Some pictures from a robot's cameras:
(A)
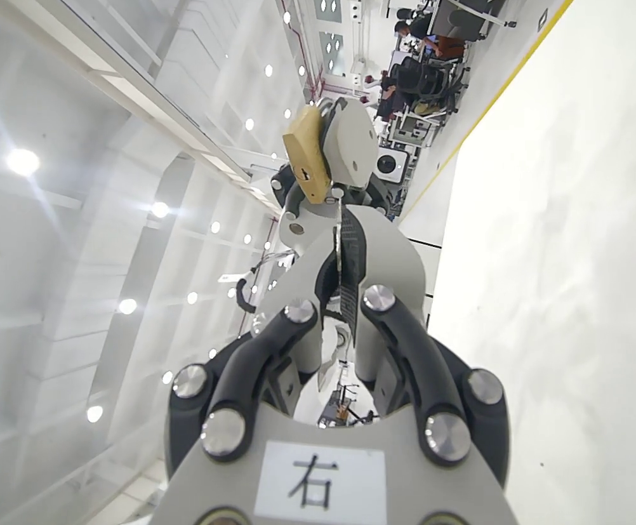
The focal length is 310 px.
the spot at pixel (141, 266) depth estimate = 4.10 m
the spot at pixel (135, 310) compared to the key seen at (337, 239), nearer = the key seen at (337, 239)
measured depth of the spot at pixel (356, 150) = 0.17 m
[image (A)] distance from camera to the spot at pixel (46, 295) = 3.21 m
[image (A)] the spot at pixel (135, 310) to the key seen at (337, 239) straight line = 4.78 m
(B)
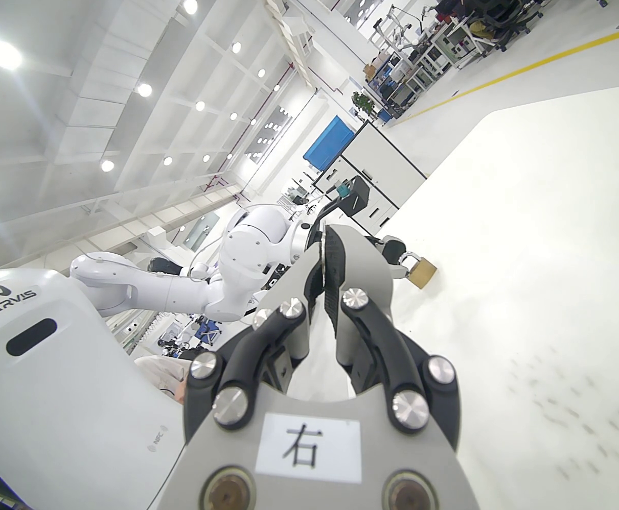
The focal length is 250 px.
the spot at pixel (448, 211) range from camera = 0.46 m
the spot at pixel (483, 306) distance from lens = 0.27 m
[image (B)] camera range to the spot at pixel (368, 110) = 5.68 m
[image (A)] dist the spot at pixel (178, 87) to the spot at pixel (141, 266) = 2.37 m
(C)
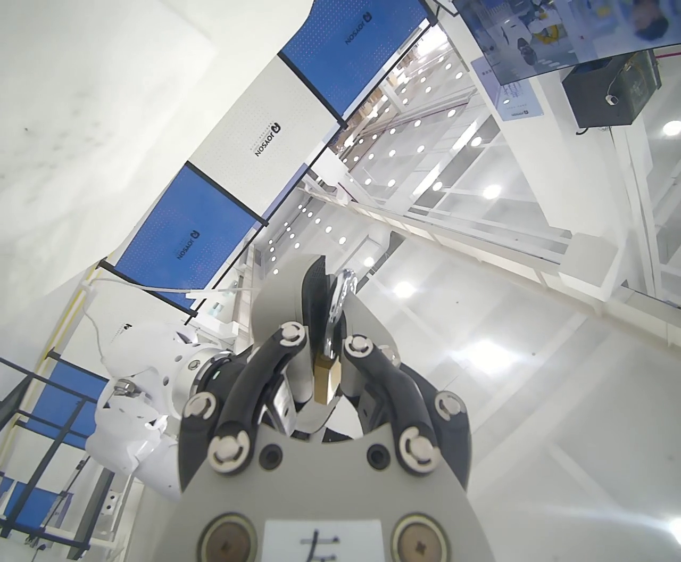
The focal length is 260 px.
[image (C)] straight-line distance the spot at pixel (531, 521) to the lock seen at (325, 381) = 5.05 m
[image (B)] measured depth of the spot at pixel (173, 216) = 5.44 m
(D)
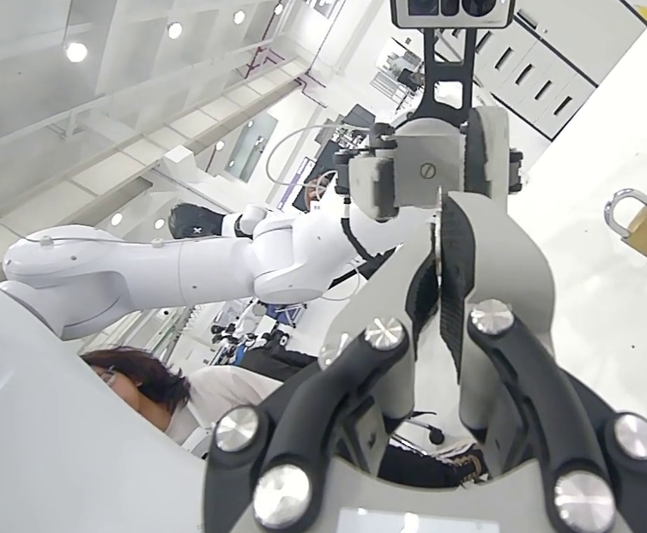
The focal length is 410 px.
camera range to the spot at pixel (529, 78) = 1.91 m
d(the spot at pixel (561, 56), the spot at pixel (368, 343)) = 2.35 m
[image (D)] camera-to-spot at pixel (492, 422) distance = 0.09 m
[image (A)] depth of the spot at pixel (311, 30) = 5.48 m
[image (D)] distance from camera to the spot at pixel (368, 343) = 0.09 m
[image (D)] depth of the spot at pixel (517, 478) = 0.06 m
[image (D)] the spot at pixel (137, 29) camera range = 4.41 m
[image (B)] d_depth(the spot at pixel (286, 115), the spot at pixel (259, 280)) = 5.47 m
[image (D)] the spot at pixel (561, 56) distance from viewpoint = 1.79 m
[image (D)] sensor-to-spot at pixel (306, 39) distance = 5.89 m
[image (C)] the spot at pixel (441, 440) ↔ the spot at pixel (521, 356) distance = 5.15 m
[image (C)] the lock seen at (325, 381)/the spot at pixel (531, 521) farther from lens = the spot at pixel (531, 521)
